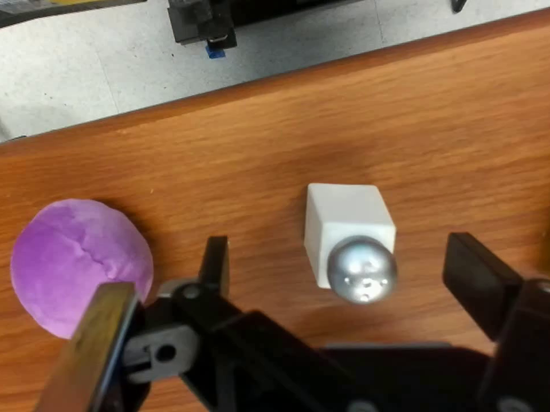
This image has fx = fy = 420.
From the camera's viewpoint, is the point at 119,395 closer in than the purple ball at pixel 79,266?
yes

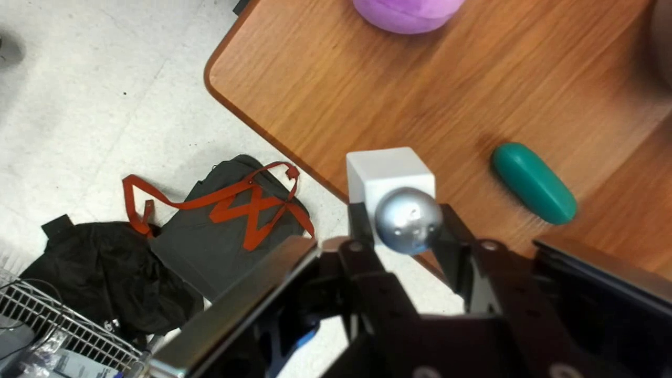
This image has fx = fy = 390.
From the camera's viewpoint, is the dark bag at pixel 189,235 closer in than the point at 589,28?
no

